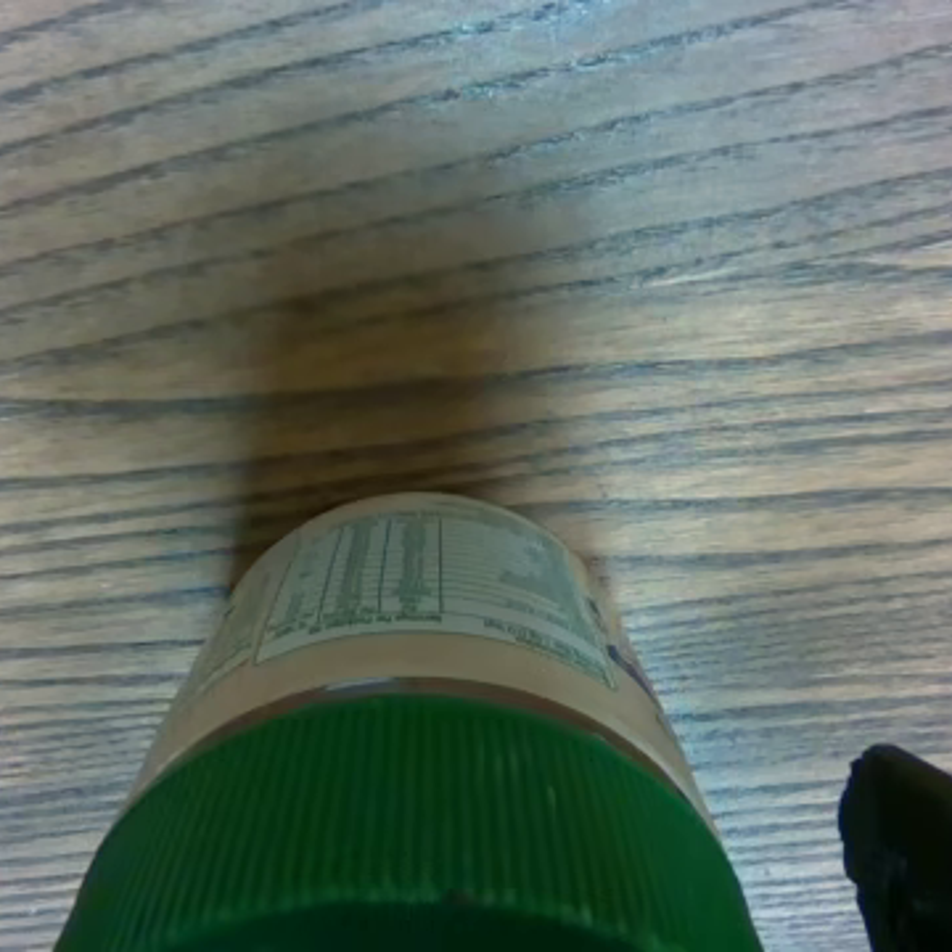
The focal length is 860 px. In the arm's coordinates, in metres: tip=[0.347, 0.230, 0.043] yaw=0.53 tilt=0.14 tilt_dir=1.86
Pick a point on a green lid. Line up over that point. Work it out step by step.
Green lid: at (403, 821)
Where the gripper would land: (425, 601)
Error right in the picture ≈ -0.003 m
Error up in the picture ≈ 0.017 m, ignoring height (the point only appears below the landing spot because of the viewpoint)
Picture right, in the arm's axes = (cos(yaw), sin(yaw)) = (cos(0.53), sin(0.53)) = (0.863, 0.506)
Picture up, in the arm's axes = (-sin(yaw), cos(yaw)) = (-0.506, 0.863)
Move = error right × picture right + error up × picture up = -0.003 × (0.863, 0.506) + 0.017 × (-0.506, 0.863) = (-0.011, 0.013) m
Goal = tip + move = (0.347, 0.230) + (-0.011, 0.013) = (0.336, 0.243) m
Distance to move = √((-0.011)² + 0.013²) = 0.017 m
Already lined up (within 0.02 m)? 0.017 < 0.02, so yes
